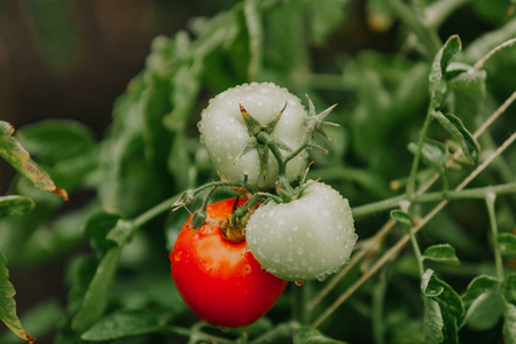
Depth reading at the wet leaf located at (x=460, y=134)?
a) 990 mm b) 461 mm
b) 461 mm
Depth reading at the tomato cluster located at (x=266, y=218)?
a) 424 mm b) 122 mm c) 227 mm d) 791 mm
a) 424 mm
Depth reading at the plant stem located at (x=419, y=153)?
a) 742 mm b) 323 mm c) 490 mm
c) 490 mm
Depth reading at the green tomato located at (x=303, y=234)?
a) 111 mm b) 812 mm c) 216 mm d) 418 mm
d) 418 mm
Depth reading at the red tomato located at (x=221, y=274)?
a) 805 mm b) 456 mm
b) 456 mm
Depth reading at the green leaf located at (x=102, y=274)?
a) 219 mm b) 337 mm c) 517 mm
c) 517 mm
